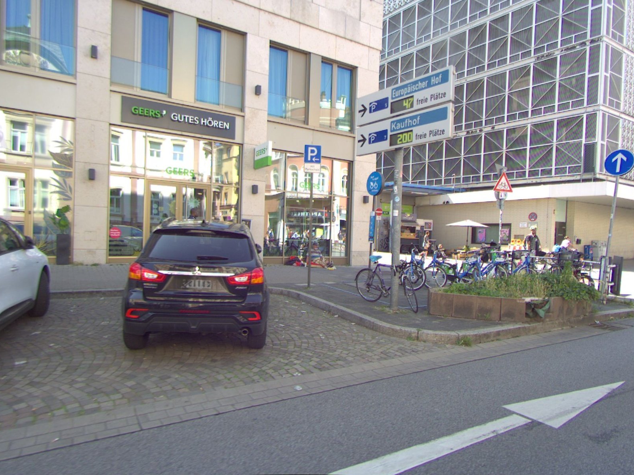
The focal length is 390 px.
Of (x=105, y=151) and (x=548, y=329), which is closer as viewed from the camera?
(x=548, y=329)

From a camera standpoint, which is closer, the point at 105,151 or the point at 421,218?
the point at 105,151

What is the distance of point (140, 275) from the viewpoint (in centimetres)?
439

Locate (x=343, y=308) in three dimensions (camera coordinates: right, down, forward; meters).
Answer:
(0.48, 1.26, 7.19)

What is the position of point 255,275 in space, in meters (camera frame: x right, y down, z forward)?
(-0.76, 0.45, 4.76)

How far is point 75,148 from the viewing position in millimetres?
10598

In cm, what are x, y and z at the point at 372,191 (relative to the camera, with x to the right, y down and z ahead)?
(144, -116, 1032)

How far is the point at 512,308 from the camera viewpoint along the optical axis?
7.03 m

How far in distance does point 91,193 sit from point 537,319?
11313 millimetres

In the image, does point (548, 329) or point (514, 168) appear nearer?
point (548, 329)

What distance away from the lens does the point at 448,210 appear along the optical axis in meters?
31.2

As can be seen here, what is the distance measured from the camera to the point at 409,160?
1424 inches

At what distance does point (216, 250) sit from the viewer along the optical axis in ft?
14.8

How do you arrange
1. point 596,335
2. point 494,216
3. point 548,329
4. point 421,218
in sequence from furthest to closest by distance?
point 421,218 > point 494,216 > point 548,329 > point 596,335

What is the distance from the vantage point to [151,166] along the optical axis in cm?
3392

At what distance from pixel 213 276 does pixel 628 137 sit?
111 ft

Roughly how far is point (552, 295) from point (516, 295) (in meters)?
0.73

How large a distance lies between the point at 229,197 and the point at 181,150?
766 inches

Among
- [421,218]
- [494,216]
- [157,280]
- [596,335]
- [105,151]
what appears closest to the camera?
[157,280]

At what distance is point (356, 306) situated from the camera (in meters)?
7.43

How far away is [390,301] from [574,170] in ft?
82.5

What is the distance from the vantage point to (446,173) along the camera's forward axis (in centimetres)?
3365

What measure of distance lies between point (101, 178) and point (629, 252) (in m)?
36.5
